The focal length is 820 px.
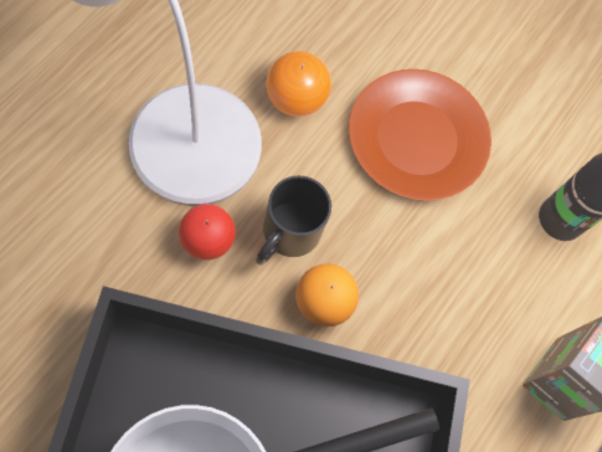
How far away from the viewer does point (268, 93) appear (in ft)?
3.29

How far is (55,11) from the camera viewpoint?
104.9 centimetres

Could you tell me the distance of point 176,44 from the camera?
1.05 m

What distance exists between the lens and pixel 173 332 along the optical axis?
93.1 cm

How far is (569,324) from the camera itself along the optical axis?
98.9cm

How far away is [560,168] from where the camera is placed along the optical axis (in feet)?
3.46

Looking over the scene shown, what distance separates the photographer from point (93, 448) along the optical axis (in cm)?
88.3

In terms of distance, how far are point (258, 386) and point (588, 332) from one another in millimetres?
358

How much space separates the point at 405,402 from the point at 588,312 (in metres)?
0.26

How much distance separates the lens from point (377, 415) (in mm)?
927

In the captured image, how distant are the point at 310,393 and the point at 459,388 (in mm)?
165

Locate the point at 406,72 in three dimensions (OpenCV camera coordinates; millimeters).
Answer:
(136, -198, 1056)

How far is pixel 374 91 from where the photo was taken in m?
1.04

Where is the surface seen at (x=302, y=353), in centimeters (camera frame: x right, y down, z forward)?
(0.1, 13.7, 89.4)

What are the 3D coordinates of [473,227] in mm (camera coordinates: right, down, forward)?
(213, 2, 1016)
